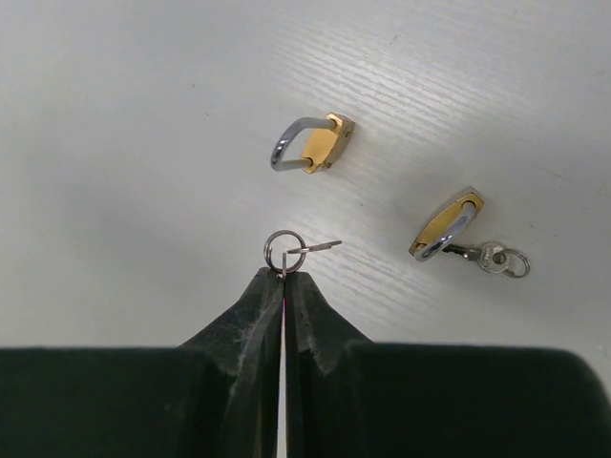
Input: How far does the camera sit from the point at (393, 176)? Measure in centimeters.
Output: 20.9 centimeters
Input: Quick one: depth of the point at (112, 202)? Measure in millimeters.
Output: 272 millimeters
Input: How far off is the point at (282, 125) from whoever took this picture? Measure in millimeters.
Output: 223 millimeters
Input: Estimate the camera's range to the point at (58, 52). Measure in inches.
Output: 10.4 inches
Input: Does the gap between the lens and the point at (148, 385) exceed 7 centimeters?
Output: No
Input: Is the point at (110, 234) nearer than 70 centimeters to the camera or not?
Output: Yes
